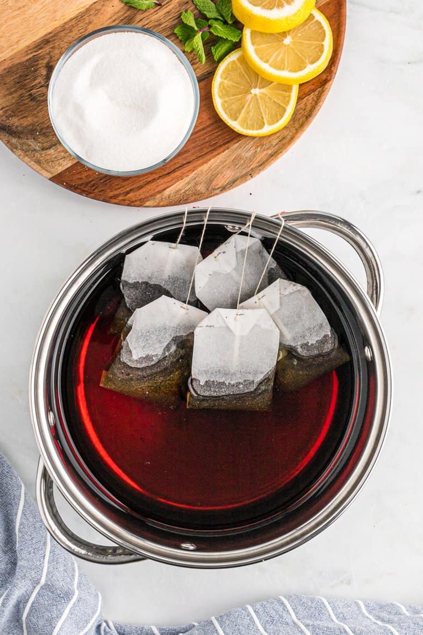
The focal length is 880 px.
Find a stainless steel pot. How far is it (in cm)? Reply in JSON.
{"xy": [278, 526], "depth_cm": 56.0}
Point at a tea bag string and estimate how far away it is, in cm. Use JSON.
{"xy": [198, 255], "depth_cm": 54.9}
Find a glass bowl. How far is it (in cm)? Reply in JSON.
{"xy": [114, 30], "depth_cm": 59.3}
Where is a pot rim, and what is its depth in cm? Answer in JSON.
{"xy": [212, 556], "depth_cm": 53.1}
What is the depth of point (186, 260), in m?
0.55
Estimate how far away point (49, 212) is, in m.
0.64
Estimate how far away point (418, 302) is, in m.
0.66
